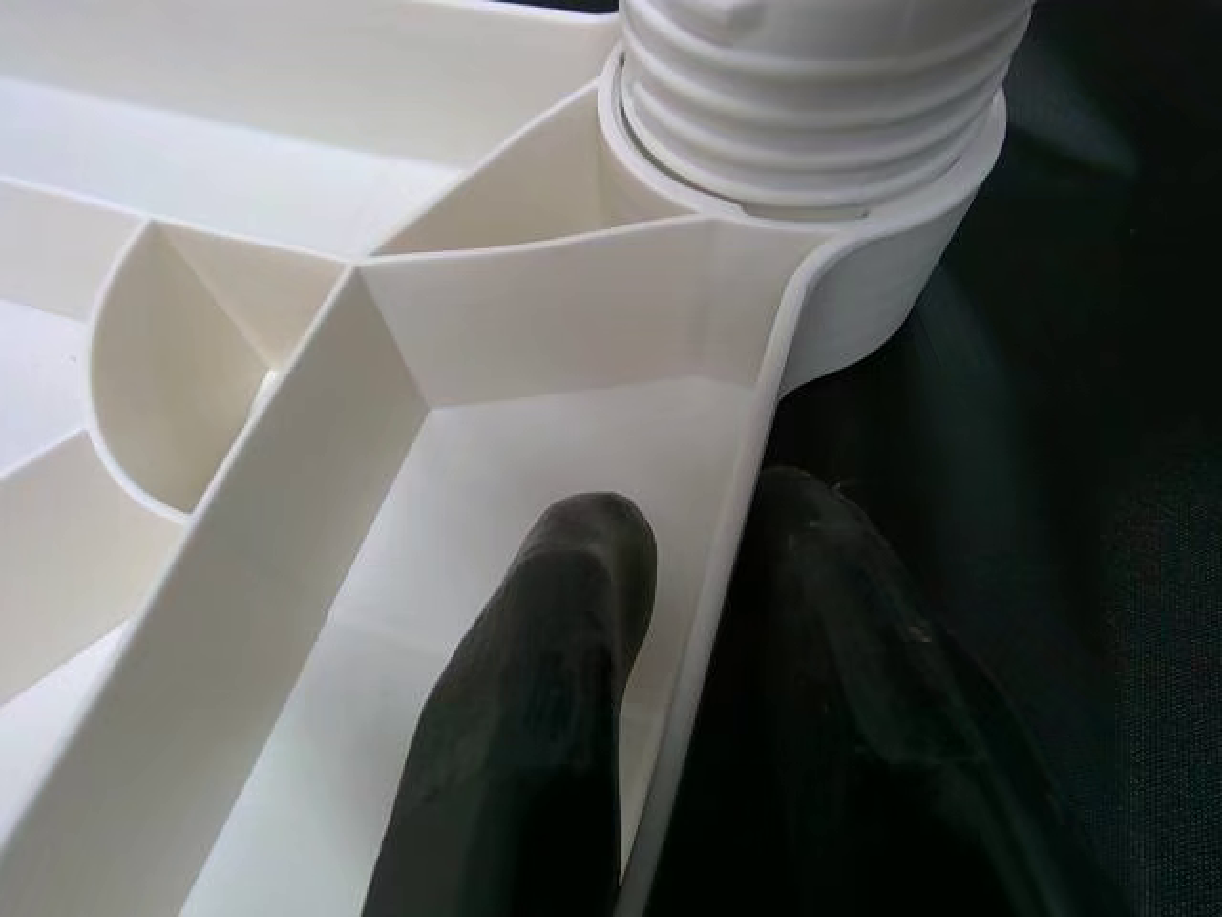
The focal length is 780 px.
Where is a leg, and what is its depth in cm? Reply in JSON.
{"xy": [821, 96], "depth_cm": 8.0}
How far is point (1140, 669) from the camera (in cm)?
9.8
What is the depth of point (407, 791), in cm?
6.0
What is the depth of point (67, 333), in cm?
15.4
